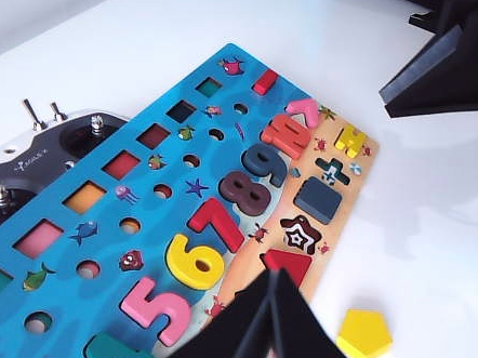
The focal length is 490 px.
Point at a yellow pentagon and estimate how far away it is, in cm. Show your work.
Location: (362, 339)
Endpoints: (342, 326), (389, 345)
Size in the image = √((389 − 342)² + (345 − 326)²) = 51 px
Physical size ≈ 3.3 cm
Distance = focal length × physical size / size in the image = 490 × 3.3 / 51 = 31.7 cm
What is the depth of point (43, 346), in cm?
26.0
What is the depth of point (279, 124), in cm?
44.2
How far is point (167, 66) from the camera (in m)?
0.561
